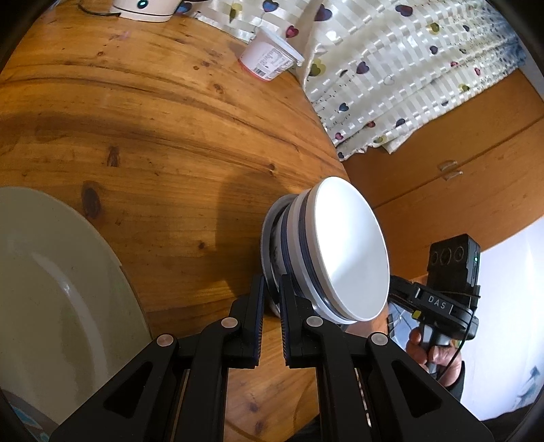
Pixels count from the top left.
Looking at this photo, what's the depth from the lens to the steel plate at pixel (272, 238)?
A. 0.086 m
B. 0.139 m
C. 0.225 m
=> B
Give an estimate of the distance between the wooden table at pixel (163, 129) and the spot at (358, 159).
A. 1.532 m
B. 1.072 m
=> B
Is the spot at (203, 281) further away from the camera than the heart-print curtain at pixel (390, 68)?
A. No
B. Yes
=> A
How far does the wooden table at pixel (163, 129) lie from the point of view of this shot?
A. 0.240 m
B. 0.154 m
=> B
